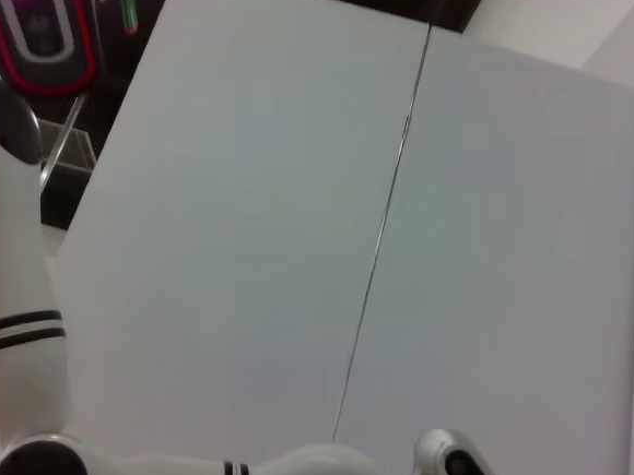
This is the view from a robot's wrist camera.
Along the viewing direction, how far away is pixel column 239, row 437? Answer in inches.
Approx. 31.6 in
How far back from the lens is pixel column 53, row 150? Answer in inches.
Approx. 172.9 in
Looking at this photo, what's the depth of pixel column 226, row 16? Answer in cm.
Approx. 98.3 cm
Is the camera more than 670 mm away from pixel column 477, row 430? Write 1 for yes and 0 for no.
1
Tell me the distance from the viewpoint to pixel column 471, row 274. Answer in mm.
Approx. 919 mm
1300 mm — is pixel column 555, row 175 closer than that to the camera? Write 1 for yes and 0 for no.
1
